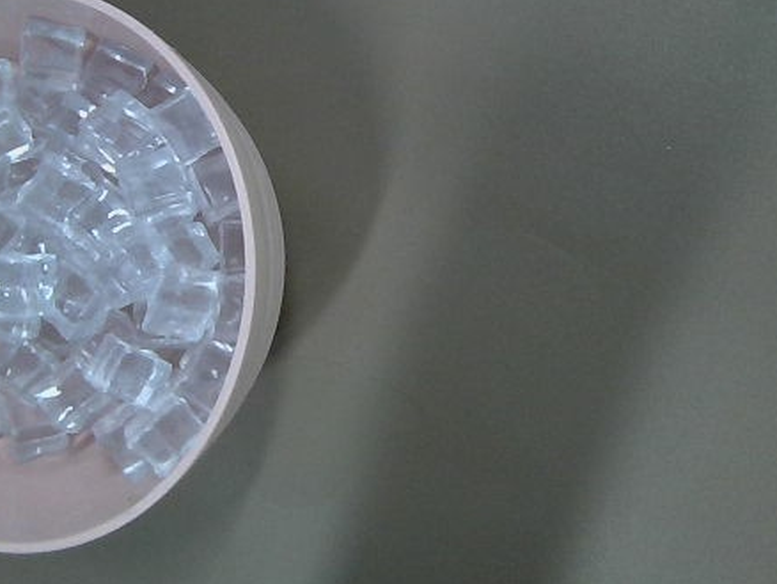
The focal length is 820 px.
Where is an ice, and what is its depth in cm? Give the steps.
Location: (183, 123)
Edge pixels: (169, 98), (203, 154)
Span in the image = sqrt((203 - 169)**2 + (154 - 98)**2) = 66 px
Real span ~ 2.4 cm
Depth = focal length * real span / span in the image = 820 * 2.4 / 66 = 29.8 cm
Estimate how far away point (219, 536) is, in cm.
36.7
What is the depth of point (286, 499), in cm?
35.8
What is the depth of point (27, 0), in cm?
29.6
